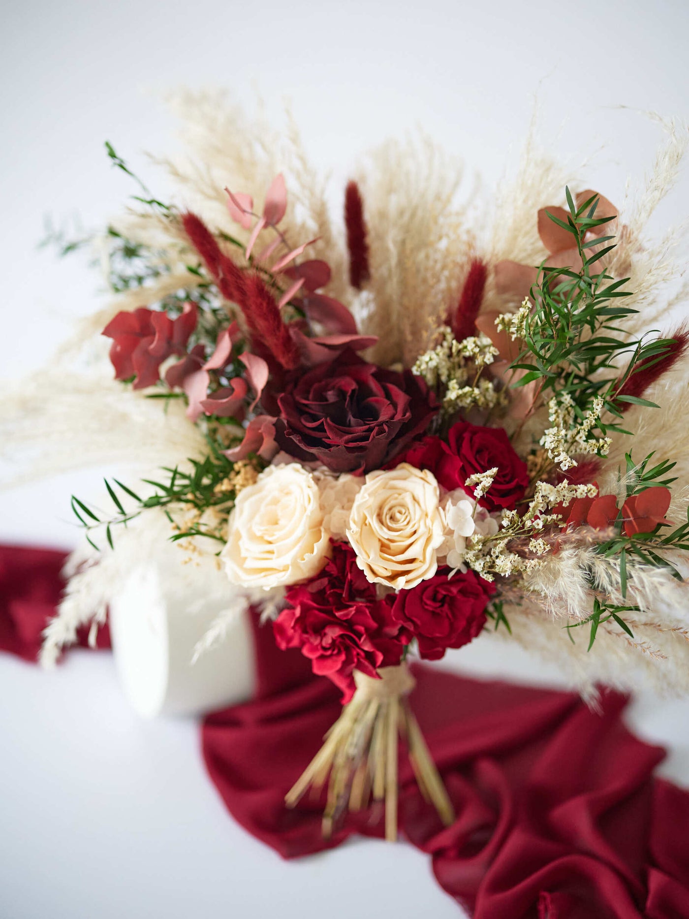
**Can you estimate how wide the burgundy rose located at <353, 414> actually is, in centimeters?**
6.7

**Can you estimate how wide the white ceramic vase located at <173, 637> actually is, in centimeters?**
9.0

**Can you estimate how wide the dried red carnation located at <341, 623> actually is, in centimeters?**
5.2

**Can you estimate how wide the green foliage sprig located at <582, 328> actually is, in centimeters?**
6.2

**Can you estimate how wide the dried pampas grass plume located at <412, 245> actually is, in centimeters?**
5.3

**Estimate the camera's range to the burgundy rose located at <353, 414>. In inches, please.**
13.5

